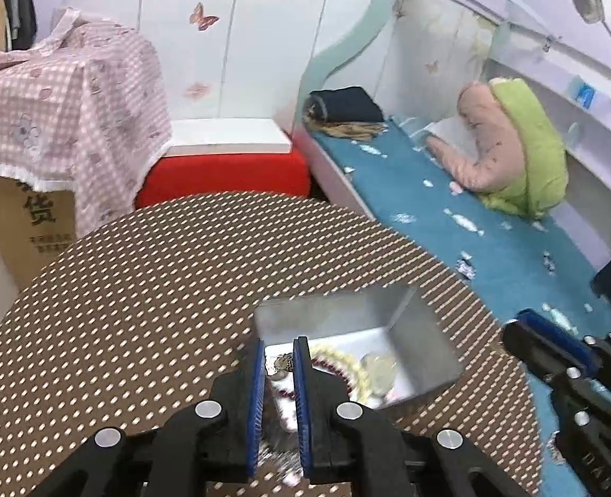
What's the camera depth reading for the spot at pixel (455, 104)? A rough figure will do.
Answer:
176 cm.
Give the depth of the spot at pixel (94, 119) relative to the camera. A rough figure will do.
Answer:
The camera is 60 cm from the spot at pixel (94, 119).
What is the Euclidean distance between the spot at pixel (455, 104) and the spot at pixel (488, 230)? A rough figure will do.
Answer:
My estimate is 107 cm.
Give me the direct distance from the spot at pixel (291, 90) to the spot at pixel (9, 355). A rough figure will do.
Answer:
It's about 158 cm.
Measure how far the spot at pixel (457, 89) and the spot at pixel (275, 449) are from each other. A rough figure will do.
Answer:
I get 211 cm.
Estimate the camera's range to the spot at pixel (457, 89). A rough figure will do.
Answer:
About 169 cm.
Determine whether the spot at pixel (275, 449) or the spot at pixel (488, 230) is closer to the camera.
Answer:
The closer one is the spot at pixel (275, 449).
